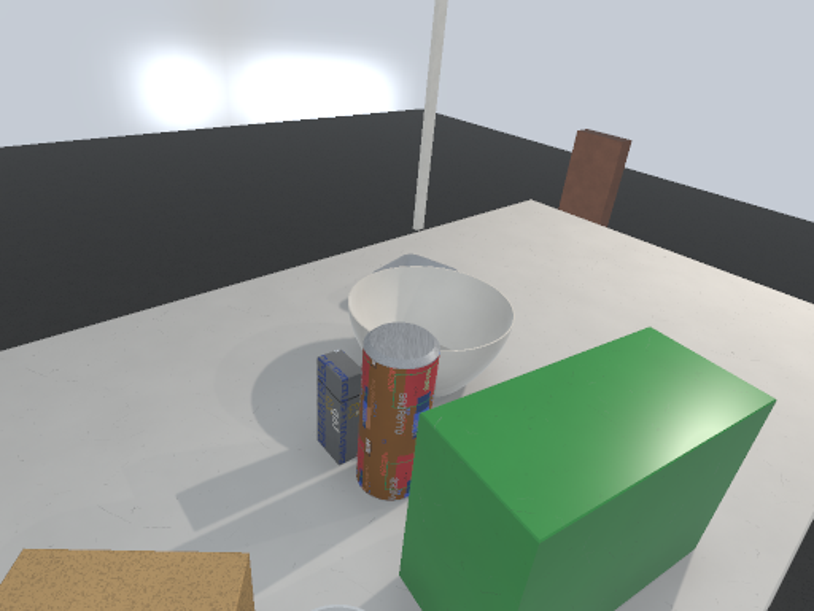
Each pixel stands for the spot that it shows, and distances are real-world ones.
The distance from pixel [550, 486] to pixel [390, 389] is 0.133 m.
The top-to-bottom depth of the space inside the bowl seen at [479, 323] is 0.077 m.
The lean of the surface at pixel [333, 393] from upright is 0°.
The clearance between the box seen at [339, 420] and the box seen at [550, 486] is 0.105 m.
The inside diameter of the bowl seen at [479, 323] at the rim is 0.159 m.
